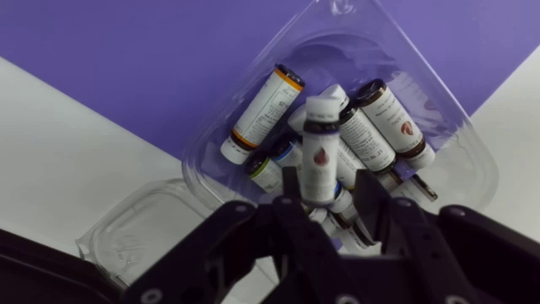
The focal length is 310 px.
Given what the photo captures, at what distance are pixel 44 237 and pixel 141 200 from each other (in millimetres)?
103

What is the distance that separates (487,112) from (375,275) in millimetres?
230

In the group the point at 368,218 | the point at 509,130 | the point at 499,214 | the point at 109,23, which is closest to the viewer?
the point at 368,218

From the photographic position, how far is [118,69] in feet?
0.758

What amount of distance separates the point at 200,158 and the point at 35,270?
0.184 m

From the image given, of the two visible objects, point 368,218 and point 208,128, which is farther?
point 208,128

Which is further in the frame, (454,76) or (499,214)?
(499,214)

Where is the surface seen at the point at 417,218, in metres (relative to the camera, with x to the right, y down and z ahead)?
(0.053, 0.024, 0.114)

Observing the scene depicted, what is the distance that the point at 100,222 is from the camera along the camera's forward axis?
283 millimetres

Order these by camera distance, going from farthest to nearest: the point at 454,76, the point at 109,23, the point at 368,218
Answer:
1. the point at 454,76
2. the point at 109,23
3. the point at 368,218

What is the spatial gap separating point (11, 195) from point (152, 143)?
13.7 centimetres

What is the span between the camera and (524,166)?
276 mm

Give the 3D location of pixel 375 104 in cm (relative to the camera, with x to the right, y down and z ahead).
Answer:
(7.3, -3.5, 22.0)

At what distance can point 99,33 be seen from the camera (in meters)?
0.220

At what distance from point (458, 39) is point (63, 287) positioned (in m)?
0.390

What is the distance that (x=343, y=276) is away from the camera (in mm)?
77

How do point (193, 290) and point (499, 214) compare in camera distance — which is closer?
point (193, 290)

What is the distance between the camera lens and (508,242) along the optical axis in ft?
0.333

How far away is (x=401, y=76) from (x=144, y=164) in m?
0.220

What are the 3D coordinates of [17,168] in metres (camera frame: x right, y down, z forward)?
(-0.215, 0.012, 0.261)

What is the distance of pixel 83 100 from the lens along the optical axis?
0.239 m

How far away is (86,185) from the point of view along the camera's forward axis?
0.882ft

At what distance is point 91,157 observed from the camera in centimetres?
25.9
